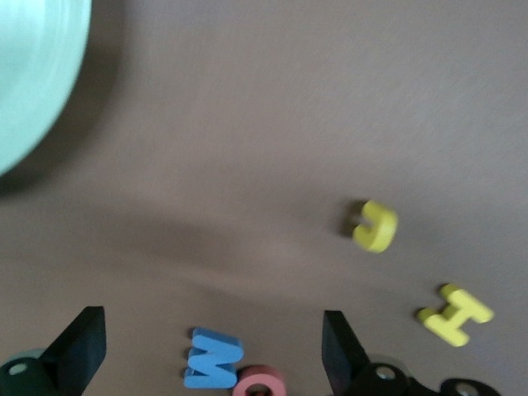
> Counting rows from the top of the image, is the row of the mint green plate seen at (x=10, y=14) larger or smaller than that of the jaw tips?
smaller
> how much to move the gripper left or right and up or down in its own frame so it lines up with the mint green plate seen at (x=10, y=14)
left 9.5 cm, then up 14.2 cm
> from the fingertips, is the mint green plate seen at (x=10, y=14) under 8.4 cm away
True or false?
false
